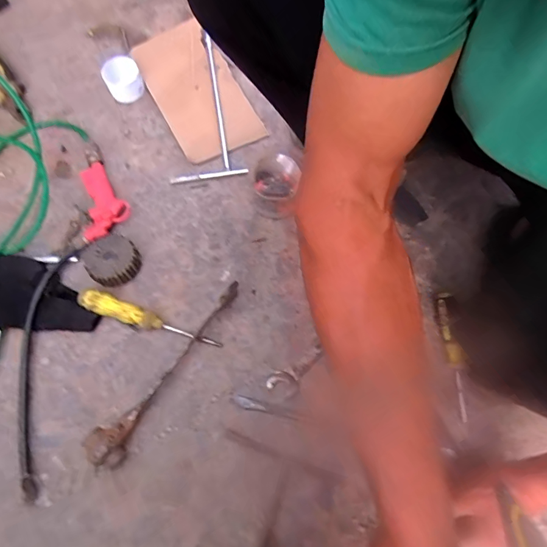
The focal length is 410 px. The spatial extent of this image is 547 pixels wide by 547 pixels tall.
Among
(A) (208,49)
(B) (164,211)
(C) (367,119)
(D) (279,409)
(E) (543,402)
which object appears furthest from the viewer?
(A) (208,49)

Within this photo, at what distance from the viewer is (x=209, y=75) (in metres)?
0.710

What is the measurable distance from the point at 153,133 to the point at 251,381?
441 millimetres

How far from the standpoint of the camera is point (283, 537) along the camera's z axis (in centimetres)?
49.2

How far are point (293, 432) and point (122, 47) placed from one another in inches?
29.03

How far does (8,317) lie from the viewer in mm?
560

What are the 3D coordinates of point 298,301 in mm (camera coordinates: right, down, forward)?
(36, 40, 585)

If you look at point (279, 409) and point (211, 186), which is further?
point (211, 186)

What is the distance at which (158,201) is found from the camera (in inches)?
25.03

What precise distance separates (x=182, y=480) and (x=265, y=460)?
4.21 inches

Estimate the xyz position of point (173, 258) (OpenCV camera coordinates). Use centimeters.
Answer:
(-15.0, -2.2, 61.3)

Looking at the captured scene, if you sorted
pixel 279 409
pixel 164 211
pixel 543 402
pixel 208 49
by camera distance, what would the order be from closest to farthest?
pixel 543 402 → pixel 279 409 → pixel 164 211 → pixel 208 49

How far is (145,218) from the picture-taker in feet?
2.055

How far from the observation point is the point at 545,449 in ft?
1.696

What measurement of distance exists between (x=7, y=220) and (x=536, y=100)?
2.270 feet

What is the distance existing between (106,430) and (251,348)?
0.207 m

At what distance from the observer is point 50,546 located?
487 millimetres

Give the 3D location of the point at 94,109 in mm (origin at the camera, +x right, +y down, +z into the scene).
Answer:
(-303, -278, 692)

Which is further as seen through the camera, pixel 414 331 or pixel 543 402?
pixel 414 331

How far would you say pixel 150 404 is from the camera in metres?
0.528

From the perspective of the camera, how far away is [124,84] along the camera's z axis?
2.232 ft

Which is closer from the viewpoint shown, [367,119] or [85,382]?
[367,119]

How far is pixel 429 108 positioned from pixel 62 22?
2.580ft
